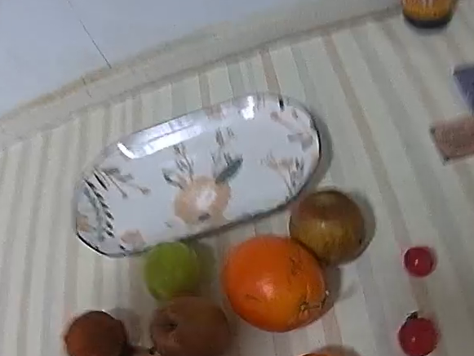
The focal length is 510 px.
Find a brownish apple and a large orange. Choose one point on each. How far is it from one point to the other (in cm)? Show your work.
Brownish apple: at (328, 225), depth: about 41.7 cm
Large orange: at (274, 283), depth: about 38.7 cm
Offset in the image plane: about 6.4 cm
Depth offset = 41.7 - 38.7 = 3.0 cm
Distance = sqrt(offset in the image plane^2 + depth offset^2) = sqrt(6.4^2 + 3.0^2) = 7.1 cm
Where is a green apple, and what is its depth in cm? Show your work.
Pixel: (173, 269)
Edges: (144, 280), (204, 262)
Apparent size = sqrt((204 - 144)^2 + (280 - 262)^2) = 63 px
True size: about 5.7 cm
Distance from the camera = focal length * true size / apparent size = 510 * 5.7 / 63 = 46.1 cm
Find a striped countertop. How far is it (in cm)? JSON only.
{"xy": [50, 190], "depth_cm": 61.6}
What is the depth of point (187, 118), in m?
0.564
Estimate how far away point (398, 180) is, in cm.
47.2
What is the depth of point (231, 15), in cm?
60.0
